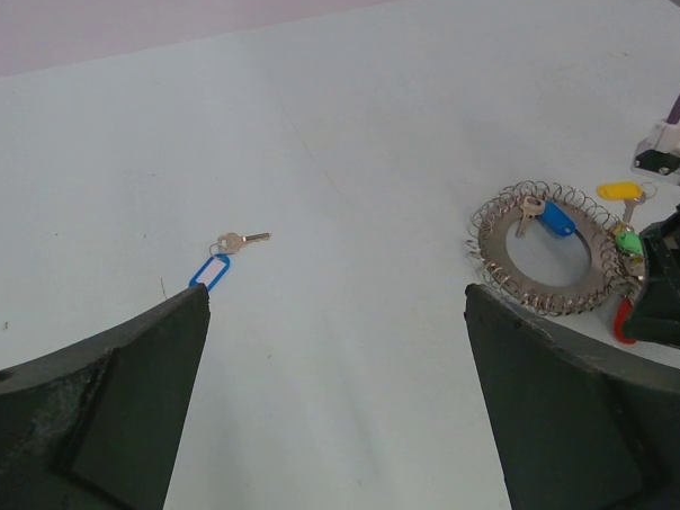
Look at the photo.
If you covered the right half of this photo with your hand, would most of the blue-tagged key at 555,220 still be visible?
Options: yes | no
Answer: no
If the image were mirrored left to right before planning, on which side, left or right, would the green tag at 627,240 appear?
Options: right | left
Answer: left
